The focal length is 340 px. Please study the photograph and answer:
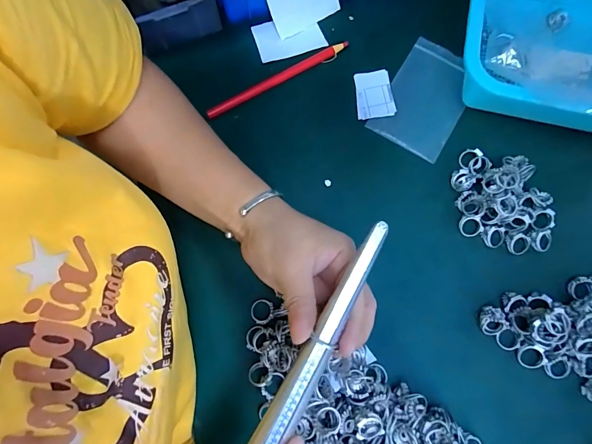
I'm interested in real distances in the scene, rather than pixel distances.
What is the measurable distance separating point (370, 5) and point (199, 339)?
396 millimetres

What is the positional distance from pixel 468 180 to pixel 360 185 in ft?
0.344

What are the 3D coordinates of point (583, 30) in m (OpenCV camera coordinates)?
(0.304, -0.202, 0.363)

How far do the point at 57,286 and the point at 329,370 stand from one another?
0.212 metres

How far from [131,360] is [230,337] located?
0.126m

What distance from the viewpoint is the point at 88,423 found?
6.70 inches

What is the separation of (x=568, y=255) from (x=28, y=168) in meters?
0.423

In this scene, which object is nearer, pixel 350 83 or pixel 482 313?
pixel 482 313

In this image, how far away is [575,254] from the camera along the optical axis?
333 mm

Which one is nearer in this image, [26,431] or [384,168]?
[26,431]

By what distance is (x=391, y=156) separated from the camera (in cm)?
35.0

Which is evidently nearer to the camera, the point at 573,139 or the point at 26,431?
the point at 26,431

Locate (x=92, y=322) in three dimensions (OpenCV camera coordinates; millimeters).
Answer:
(-106, 52, 179)

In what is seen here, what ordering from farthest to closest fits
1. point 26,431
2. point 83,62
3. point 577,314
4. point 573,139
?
point 573,139 > point 577,314 > point 83,62 > point 26,431

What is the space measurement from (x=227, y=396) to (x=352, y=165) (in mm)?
246

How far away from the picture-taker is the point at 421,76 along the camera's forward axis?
368 millimetres

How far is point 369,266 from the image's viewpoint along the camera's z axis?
224 mm

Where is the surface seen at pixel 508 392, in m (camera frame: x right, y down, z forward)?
(0.193, 0.155, 0.313)

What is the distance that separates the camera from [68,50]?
173mm

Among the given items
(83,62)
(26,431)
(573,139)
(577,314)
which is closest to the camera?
(26,431)

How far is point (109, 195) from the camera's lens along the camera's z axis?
0.189 metres

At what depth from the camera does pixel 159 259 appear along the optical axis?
8.57 inches

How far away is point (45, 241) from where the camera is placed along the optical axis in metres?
0.150
